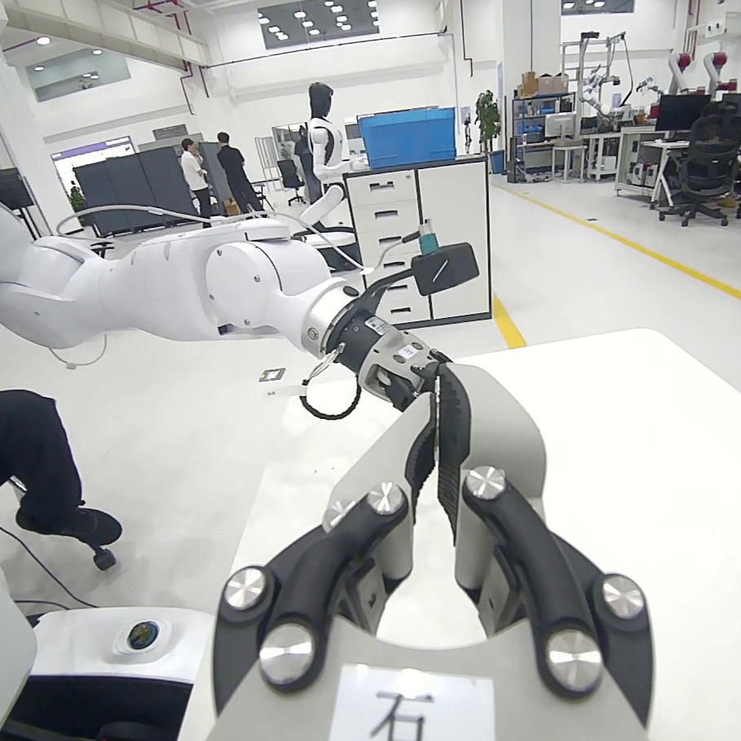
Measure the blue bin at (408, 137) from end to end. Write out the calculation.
Actual size ~ 48.8 cm
Opposite edges: (364, 143), (455, 131)
Apparent size = sqrt((455 - 364)**2 + (143 - 131)**2) = 92 px
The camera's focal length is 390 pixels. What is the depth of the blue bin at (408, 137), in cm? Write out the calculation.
Distance = focal length * actual size / apparent size = 390 * 48.8 / 92 = 206.9 cm
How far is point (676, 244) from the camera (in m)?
3.387
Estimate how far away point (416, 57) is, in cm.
558.9
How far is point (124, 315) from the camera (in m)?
0.395
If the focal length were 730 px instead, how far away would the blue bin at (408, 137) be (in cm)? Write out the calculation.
Distance = focal length * actual size / apparent size = 730 * 48.8 / 92 = 387.2 cm
